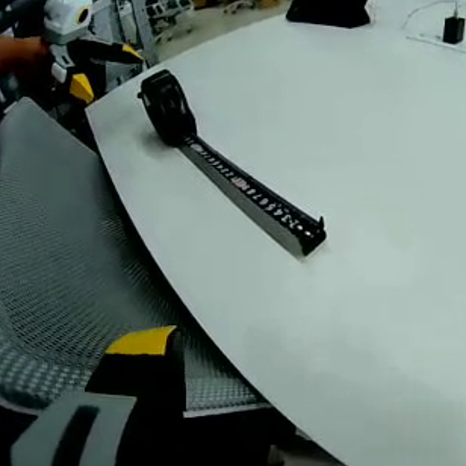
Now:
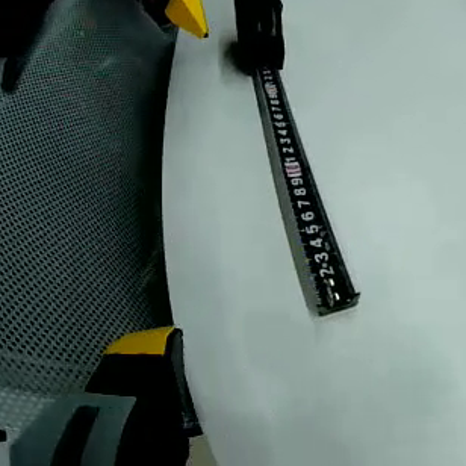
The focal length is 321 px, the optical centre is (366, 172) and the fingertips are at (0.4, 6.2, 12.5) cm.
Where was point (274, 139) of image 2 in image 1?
[218, 174]
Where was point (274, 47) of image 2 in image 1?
[187, 122]
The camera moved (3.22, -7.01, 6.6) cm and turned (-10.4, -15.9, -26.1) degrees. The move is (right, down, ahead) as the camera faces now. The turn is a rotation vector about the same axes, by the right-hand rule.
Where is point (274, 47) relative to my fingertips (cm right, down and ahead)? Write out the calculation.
In image 1: (187, 122)
Lens distortion: too large to triangulate
Depth ≈ 28.5 cm
Right of the camera ≈ -8.9 cm
Down from the camera ≈ -12.1 cm
From the fingertips = (right, down, depth) - fingertips = (-8.9, -12.1, 28.5) - (0.4, 6.2, 12.5) = (-9.3, -18.3, 16.0) cm
Would the fingertips close on that exact spot? no
